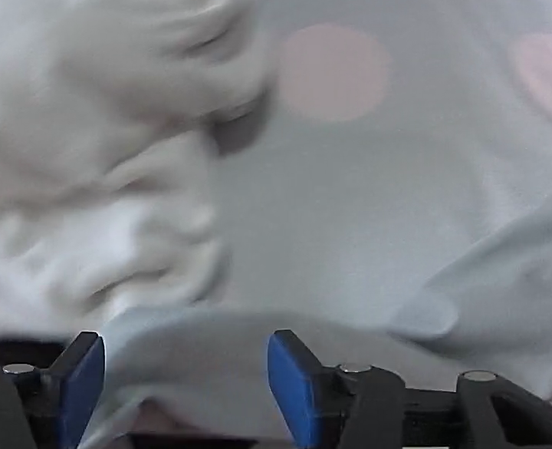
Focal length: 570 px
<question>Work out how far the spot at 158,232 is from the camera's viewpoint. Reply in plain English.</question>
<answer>In this image, the depth of the spot at 158,232 is roughly 27.0 centimetres.</answer>
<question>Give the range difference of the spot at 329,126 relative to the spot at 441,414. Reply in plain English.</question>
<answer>The extra depth of the spot at 329,126 over the spot at 441,414 is 22.2 centimetres.</answer>
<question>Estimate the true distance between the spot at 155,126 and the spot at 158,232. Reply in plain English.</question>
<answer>Straight-line distance, the spot at 155,126 to the spot at 158,232: 5.2 centimetres.</answer>
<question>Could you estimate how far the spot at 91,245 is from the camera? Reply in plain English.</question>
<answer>From where the picture was taken, the spot at 91,245 is about 26.5 centimetres away.</answer>
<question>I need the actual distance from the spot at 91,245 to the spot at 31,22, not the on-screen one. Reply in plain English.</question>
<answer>From the spot at 91,245 to the spot at 31,22 it is 11.4 centimetres.</answer>
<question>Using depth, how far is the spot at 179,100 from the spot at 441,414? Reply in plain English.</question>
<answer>A straight line from the spot at 179,100 to the spot at 441,414 would be 21.5 centimetres long.</answer>
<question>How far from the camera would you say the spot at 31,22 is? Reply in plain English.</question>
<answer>The spot at 31,22 lies at roughly 25.1 centimetres from the camera.</answer>
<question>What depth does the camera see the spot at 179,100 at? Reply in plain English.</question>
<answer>The range from the camera to the spot at 179,100 is 27.2 centimetres.</answer>
